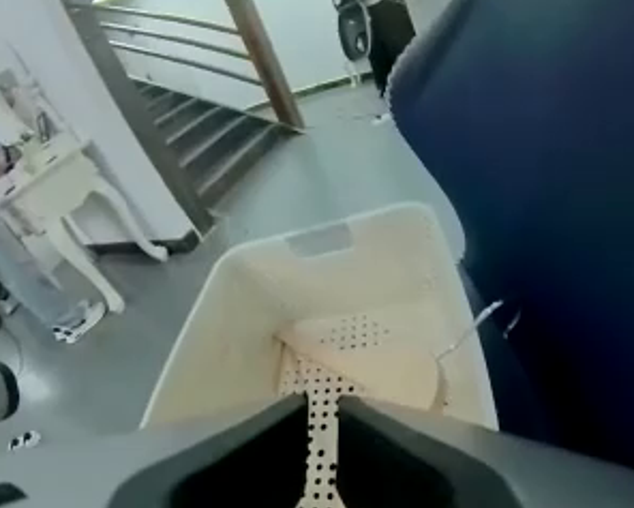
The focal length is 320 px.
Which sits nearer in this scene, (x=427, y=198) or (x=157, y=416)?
(x=157, y=416)

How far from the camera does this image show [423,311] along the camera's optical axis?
1.197 feet

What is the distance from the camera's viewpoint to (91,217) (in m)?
1.885

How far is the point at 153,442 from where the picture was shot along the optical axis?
0.074m

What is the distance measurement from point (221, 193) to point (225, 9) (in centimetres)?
264.1

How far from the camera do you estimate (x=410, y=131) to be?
1.012ft

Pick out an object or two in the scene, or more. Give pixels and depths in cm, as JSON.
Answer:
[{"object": "basket", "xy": [266, 292], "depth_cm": 40.2}]

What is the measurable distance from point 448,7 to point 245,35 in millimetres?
2421

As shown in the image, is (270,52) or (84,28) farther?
(270,52)

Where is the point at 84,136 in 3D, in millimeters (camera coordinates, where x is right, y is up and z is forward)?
(-1141, 565, 1333)

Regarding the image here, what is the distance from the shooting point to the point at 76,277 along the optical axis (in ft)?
6.852

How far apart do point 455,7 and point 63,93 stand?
67.55 inches

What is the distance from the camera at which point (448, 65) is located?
230 millimetres

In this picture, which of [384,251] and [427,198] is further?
[427,198]

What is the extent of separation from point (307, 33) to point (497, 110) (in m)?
3.614

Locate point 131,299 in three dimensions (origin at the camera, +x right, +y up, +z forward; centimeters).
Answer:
(-96.7, -23.9, 155.8)

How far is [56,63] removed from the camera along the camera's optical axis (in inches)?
42.19

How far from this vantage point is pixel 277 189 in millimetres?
1861
